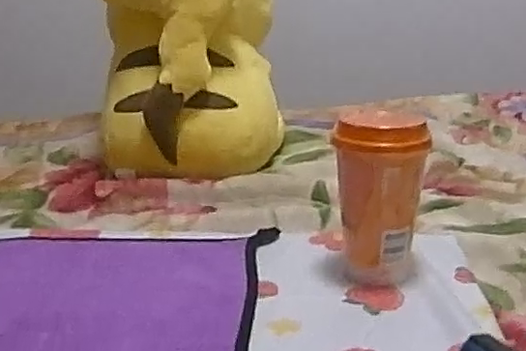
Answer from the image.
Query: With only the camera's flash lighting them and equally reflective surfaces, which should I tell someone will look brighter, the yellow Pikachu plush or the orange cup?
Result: the orange cup
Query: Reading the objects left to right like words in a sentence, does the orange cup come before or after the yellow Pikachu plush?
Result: after
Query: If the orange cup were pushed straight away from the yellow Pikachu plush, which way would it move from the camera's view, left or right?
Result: right
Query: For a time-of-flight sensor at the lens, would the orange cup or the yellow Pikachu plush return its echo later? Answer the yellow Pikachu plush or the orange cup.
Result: the yellow Pikachu plush
